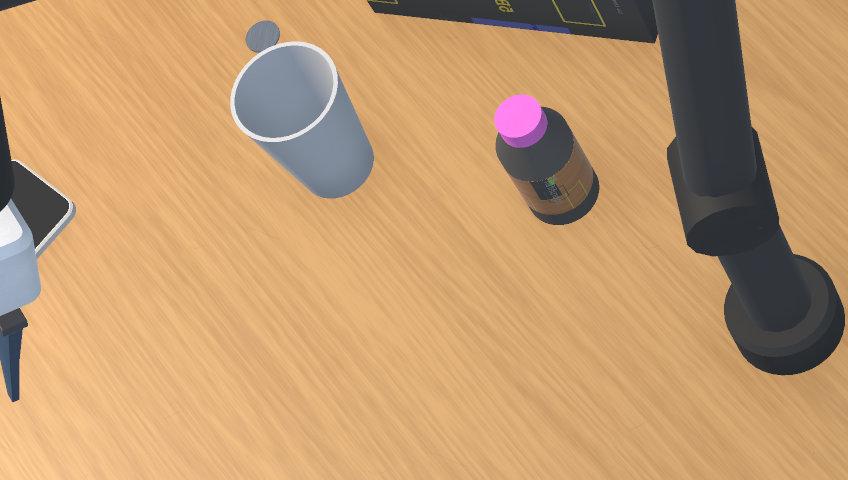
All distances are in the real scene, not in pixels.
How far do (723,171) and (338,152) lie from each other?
373 mm

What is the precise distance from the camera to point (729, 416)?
64.42 inches

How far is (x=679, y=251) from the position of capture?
66.85 inches

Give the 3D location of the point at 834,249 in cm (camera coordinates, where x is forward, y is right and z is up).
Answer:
(166.4, 25.1, -0.6)

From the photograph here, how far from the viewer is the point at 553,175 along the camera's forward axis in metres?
1.682

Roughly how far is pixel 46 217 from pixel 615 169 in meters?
0.400

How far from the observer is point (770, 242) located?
1528 mm

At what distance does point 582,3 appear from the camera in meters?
1.752

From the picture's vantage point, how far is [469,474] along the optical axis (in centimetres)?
167.5

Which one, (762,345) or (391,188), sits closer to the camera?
(762,345)

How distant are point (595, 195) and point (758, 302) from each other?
186mm

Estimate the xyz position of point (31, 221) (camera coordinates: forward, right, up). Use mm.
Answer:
(1862, -268, 13)

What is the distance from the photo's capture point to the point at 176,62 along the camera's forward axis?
6.213 feet

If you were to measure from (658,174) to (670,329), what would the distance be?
110 millimetres

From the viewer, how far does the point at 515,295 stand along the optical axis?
5.649 feet

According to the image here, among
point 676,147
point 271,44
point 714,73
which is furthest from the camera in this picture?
point 271,44

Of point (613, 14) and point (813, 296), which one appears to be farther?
point (613, 14)

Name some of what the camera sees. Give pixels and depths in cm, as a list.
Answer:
- cup [293,103]: 178.7 cm
- bottle [544,161]: 167.1 cm
